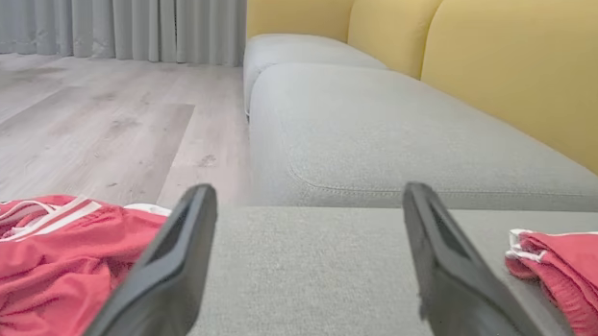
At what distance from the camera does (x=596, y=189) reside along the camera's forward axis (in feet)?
2.413

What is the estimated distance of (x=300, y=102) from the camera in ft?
3.476

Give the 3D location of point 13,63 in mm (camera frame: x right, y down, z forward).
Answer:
(-1934, -710, 3174)

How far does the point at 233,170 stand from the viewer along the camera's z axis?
1628 mm

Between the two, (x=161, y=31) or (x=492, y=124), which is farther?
(x=161, y=31)

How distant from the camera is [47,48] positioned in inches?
140.89

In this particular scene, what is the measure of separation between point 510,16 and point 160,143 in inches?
51.13

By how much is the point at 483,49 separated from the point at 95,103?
1833mm

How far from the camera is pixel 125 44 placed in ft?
11.942

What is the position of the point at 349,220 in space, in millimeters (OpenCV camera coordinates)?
(51, 52, 469)

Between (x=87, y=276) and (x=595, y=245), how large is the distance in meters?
0.341

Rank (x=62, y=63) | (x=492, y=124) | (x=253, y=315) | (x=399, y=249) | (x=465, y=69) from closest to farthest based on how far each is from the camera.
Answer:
(x=253, y=315)
(x=399, y=249)
(x=492, y=124)
(x=465, y=69)
(x=62, y=63)

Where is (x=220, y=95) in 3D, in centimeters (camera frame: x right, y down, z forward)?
(-45.3, -42.3, 273.0)

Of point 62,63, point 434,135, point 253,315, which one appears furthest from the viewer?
point 62,63

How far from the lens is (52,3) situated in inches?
136.96

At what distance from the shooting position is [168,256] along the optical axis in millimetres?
83

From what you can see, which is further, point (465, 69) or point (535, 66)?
point (465, 69)

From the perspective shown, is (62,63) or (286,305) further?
(62,63)

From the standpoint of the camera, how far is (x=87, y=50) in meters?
3.619

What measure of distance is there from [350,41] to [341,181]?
88.26 inches

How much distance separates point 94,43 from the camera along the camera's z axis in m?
3.612

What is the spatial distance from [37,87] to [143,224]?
259.1cm

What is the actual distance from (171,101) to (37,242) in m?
2.294
